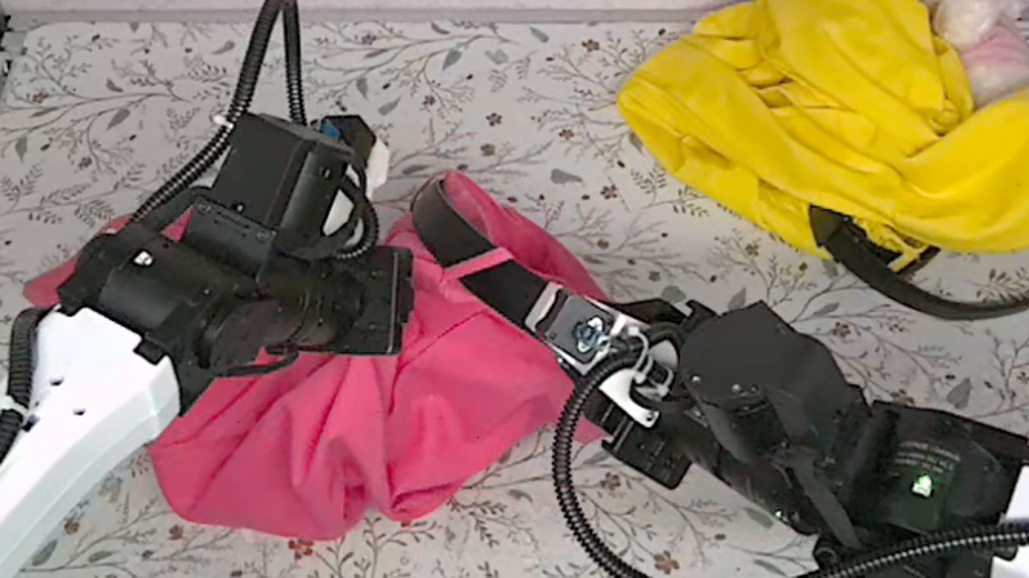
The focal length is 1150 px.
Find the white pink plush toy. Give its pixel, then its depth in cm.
(975, 5), 102.5 cm
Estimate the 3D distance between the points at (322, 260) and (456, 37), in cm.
58.3
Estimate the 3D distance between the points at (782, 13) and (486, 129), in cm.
30.6
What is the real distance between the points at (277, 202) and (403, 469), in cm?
31.7
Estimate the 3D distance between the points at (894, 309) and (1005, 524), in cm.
51.9
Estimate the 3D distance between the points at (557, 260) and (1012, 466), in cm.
47.3
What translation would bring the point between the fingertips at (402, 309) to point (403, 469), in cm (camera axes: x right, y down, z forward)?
-0.1, 12.1, 3.4
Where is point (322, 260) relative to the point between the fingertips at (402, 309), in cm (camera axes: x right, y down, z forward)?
-3.8, -4.9, -12.5
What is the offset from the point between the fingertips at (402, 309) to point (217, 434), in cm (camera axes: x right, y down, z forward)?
-14.1, 10.2, 5.8
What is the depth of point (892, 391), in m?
0.960
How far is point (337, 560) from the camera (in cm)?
87.3
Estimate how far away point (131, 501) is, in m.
0.901
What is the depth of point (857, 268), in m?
1.019
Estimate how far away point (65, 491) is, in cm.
48.9
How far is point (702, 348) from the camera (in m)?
0.563
